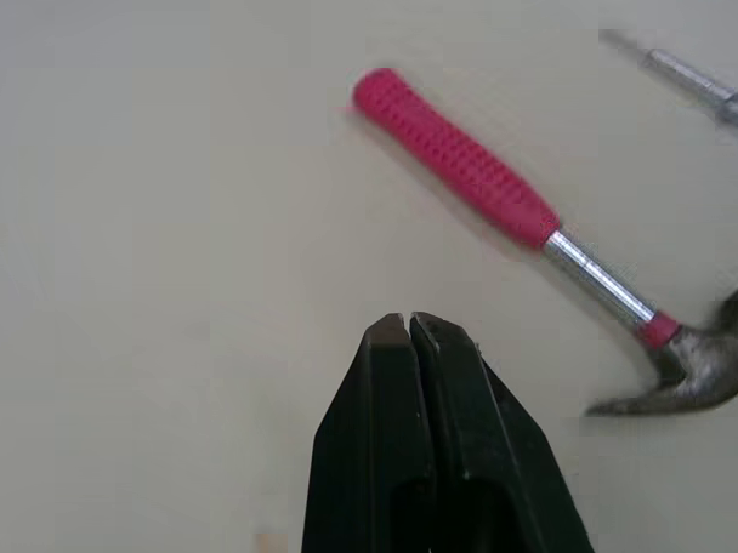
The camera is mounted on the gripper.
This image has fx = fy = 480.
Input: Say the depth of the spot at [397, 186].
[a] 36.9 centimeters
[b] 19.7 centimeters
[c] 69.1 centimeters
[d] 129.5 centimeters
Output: [b] 19.7 centimeters
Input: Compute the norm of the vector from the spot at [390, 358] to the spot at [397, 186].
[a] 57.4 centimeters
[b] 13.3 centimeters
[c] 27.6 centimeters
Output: [b] 13.3 centimeters
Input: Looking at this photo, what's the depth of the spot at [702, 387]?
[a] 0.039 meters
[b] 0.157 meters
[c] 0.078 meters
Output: [b] 0.157 meters
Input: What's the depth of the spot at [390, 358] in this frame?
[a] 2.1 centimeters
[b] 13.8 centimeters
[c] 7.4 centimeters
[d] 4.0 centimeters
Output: [c] 7.4 centimeters
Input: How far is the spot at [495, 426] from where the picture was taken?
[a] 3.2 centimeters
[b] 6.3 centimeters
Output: [b] 6.3 centimeters
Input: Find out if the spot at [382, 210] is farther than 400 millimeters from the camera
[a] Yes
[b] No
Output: [b] No
